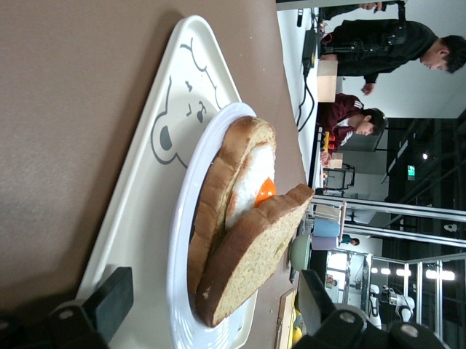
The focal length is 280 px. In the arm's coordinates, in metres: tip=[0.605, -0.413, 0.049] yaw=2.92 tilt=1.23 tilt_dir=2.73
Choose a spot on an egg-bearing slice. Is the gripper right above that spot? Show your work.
Egg-bearing slice: pixel (253, 188)
Spot straight below the gripper: (186, 277)
Offset right in the picture: about 0.079 m
Offset up in the picture: about 0.034 m
Picture right, in the arm's axes = (cos(yaw), sin(yaw)) = (cos(2.92), sin(2.92)) = (-0.976, 0.220)
Picture up, in the arm's axes = (-sin(yaw), cos(yaw)) = (-0.220, -0.976)
Move = offset right * picture right + offset up * picture up = 0.079 * (-0.976, 0.220) + 0.034 * (-0.220, -0.976) = (-0.085, -0.016) m
New position = tip + move = (0.605, -0.413) + (-0.085, -0.016) = (0.520, -0.429) m
Length of the move = sqrt((-0.085)^2 + (-0.016)^2) = 0.086 m
Lined up (within 0.02 m)? 0.086 >= 0.02, so no
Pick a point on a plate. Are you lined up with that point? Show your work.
Plate: pixel (190, 334)
Spot straight below the gripper: (186, 277)
Offset right in the picture: about 0.004 m
Offset up in the picture: about -0.046 m
Picture right, in the arm's axes = (cos(yaw), sin(yaw)) = (cos(2.92), sin(2.92)) = (-0.976, 0.220)
Picture up, in the arm's axes = (-sin(yaw), cos(yaw)) = (-0.220, -0.976)
Move = offset right * picture right + offset up * picture up = 0.004 * (-0.976, 0.220) + (-0.046) * (-0.220, -0.976) = (0.006, 0.046) m
New position = tip + move = (0.605, -0.413) + (0.006, 0.046) = (0.611, -0.367) m
Length of the move = sqrt(0.006^2 + 0.046^2) = 0.046 m
Lined up (within 0.02 m)? 0.046 >= 0.02, so no
